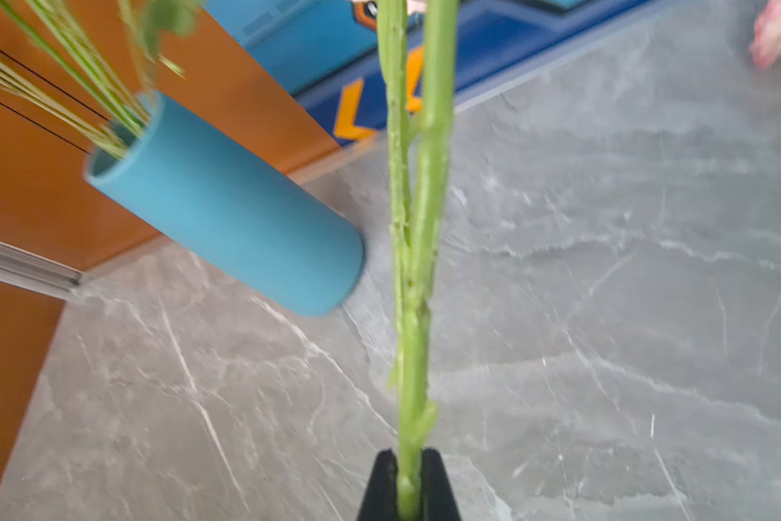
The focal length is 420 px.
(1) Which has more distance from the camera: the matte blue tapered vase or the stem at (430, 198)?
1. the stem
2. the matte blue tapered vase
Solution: 2. the matte blue tapered vase
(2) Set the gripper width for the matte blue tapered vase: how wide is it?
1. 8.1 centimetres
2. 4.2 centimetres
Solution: 1. 8.1 centimetres
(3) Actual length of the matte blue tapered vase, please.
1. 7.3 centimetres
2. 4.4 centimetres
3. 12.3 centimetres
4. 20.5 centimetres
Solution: 4. 20.5 centimetres
